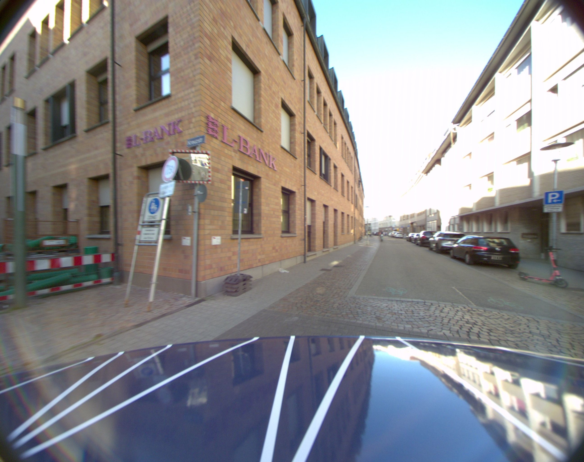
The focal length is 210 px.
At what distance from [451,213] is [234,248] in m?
26.2

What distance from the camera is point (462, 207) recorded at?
19.3 metres

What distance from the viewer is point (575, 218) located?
28.4ft

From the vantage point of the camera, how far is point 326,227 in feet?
50.6

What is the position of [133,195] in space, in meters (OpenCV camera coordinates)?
(-4.67, -1.10, 5.99)

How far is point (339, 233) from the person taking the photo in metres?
18.4

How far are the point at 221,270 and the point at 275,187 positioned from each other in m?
4.01

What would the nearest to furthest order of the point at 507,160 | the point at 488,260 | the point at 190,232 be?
the point at 190,232
the point at 488,260
the point at 507,160

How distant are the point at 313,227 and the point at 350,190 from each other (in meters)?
12.9

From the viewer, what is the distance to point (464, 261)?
11485mm

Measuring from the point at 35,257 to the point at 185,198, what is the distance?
14.3 feet

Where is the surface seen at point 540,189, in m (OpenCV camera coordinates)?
(11.59, -2.06, 9.63)

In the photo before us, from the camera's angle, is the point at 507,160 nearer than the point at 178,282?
No

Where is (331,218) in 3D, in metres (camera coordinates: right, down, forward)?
(3.03, -1.13, 16.03)

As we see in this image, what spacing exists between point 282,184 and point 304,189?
2365 millimetres

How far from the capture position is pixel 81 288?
5554 millimetres

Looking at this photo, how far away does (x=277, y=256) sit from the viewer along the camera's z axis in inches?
327

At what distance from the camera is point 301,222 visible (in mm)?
10512

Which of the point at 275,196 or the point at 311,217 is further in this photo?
the point at 311,217

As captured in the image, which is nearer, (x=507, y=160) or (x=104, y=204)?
(x=104, y=204)

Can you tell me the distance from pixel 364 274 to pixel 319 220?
5.82 m

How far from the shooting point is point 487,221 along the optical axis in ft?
51.8

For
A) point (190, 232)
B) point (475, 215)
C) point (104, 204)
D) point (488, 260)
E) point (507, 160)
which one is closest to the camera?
point (190, 232)
